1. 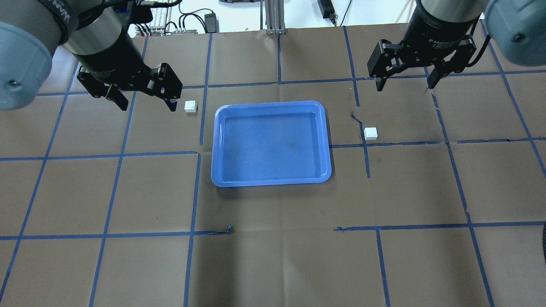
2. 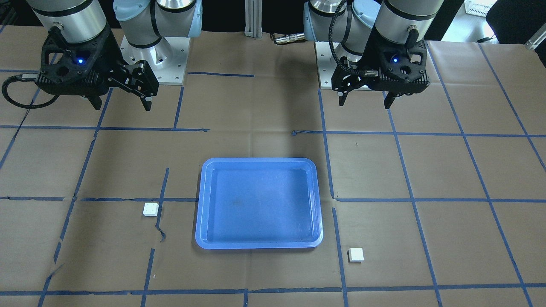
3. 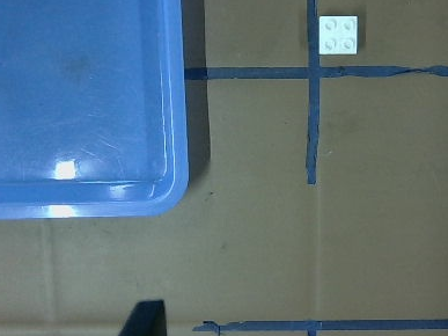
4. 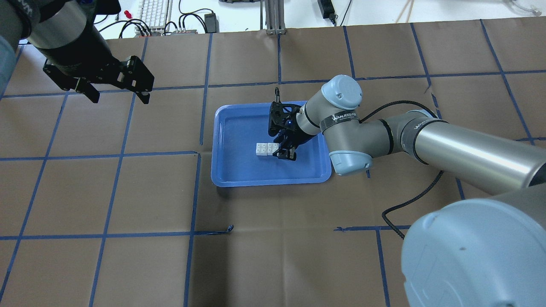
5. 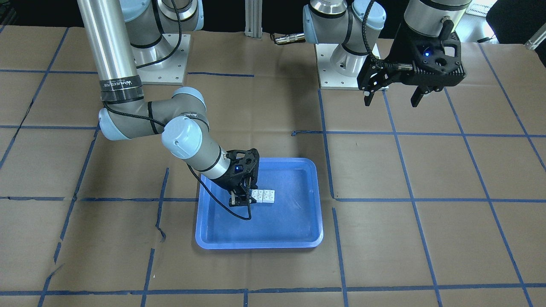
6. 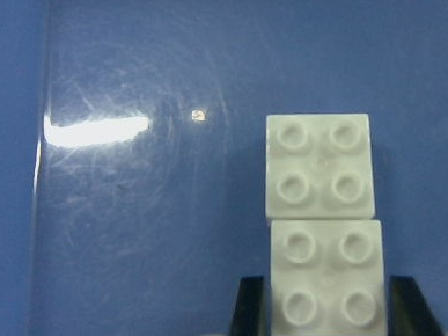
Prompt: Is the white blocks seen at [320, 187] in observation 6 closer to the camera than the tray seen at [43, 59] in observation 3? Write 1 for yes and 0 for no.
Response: 1

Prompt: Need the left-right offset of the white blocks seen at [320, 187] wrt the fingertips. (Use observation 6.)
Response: Left by 0.2 cm

